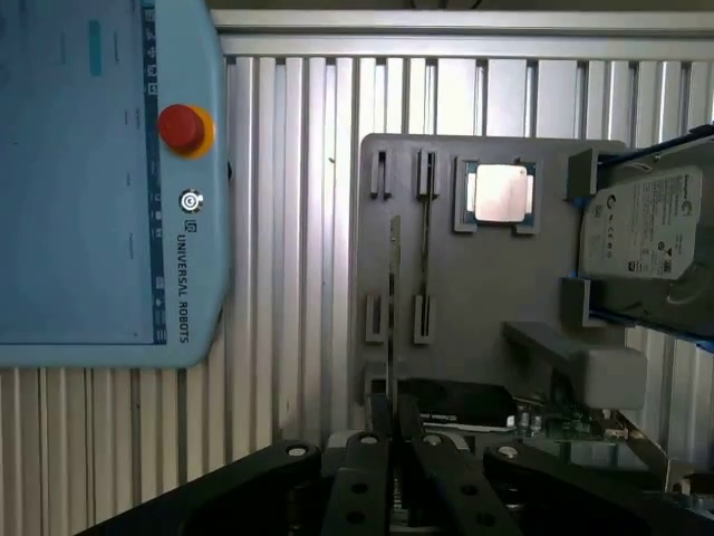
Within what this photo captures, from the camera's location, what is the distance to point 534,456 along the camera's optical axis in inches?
3.90

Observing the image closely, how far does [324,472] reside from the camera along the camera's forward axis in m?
0.102

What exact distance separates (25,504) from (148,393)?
14.6 cm

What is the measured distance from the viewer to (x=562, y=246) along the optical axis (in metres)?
0.343

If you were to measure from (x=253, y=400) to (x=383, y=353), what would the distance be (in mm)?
115

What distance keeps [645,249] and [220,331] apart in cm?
30.8

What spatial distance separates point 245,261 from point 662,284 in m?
0.285

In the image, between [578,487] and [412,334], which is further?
[412,334]

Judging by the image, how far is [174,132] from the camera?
0.962ft

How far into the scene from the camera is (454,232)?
1.129 feet

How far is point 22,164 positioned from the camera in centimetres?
32.6

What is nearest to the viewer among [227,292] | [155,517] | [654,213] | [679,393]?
[155,517]

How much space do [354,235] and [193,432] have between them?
0.694 ft

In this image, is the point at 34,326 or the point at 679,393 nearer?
the point at 34,326

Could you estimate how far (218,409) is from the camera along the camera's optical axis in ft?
1.190

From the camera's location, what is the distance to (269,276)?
0.357 metres

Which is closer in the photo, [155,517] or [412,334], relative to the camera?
[155,517]

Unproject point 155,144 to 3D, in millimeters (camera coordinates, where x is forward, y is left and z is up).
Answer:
(318, 146, 94)

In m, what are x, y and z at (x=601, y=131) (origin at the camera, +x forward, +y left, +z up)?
(0.345, -0.195, 0.112)

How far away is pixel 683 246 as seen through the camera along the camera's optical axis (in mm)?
230

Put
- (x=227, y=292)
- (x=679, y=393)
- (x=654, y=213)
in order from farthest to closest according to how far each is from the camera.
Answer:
(x=679, y=393) → (x=227, y=292) → (x=654, y=213)

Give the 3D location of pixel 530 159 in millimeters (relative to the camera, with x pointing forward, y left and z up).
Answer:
(330, -132, 86)

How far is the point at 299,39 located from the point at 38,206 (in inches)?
9.37
